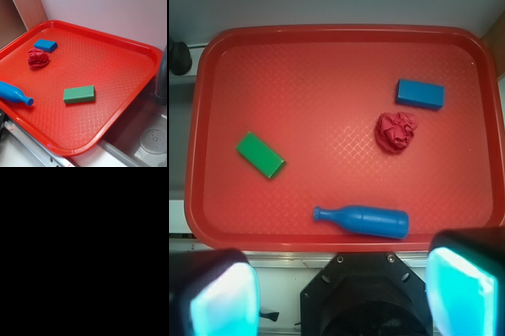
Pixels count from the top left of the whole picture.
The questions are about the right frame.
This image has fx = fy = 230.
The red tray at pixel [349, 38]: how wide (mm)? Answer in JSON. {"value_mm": 403}
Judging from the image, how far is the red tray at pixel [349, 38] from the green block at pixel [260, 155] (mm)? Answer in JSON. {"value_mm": 197}
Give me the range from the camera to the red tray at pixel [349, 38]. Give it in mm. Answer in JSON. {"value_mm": 309}
